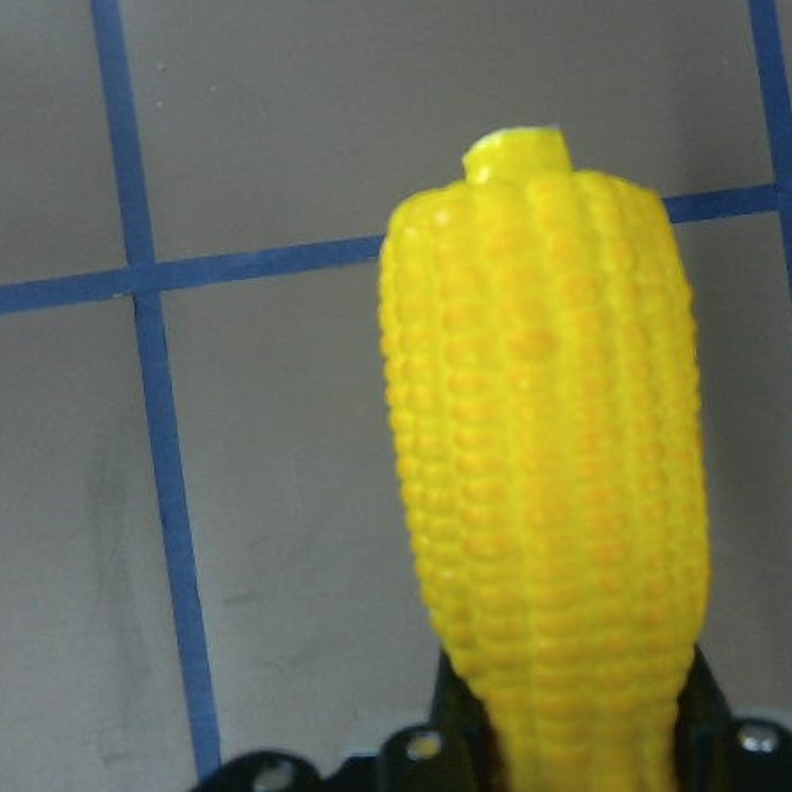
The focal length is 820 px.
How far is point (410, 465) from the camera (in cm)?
12.2
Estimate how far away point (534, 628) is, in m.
0.114
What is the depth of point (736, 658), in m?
0.296
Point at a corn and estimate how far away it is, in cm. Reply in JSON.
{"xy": [539, 328], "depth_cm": 11.3}
